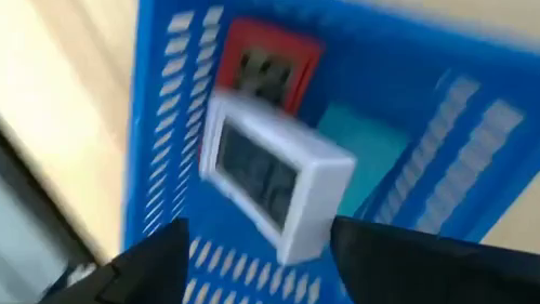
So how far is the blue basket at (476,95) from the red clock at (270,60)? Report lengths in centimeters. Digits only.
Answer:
7.2
